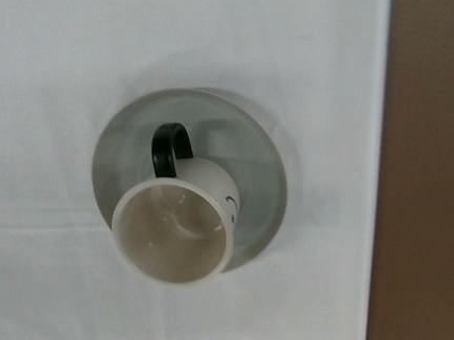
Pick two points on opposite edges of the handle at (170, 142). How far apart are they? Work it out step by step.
True span ~ 4.4 cm
Opposite edges: (169, 123), (174, 177)
Apparent span = sqrt((174 - 169)**2 + (177 - 123)**2) = 54 px
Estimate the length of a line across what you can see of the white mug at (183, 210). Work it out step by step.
True span ~ 11.4 cm
Opposite edges: (149, 276), (210, 161)
Apparent span = sqrt((210 - 149)**2 + (276 - 161)**2) = 130 px
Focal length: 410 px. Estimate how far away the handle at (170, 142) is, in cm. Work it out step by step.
Distance from the camera = focal length * true span / apparent span = 410 * 4.4 / 54 = 33.4 cm
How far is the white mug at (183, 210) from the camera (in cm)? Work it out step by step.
Distance from the camera = focal length * true span / apparent span = 410 * 11.4 / 130 = 36.0 cm
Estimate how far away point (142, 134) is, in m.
0.372
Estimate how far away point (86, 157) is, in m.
0.385
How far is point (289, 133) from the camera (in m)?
0.369
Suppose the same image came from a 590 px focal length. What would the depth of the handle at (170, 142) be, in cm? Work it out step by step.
Distance from the camera = focal length * true span / apparent span = 590 * 4.4 / 54 = 48.1 cm
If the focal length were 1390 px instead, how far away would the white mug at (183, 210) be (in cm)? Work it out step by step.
Distance from the camera = focal length * true span / apparent span = 1390 * 11.4 / 130 = 121.9 cm
